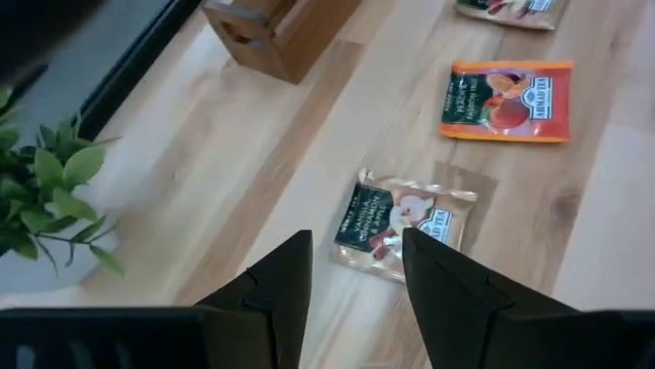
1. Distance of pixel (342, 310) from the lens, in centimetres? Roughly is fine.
20 cm
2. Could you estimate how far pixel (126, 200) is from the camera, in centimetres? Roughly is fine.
28 cm
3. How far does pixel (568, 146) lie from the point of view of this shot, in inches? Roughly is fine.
8 in
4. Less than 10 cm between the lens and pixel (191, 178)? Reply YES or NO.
NO
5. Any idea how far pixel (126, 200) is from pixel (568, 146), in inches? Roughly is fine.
13 in
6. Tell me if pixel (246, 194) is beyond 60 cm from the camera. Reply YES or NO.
NO
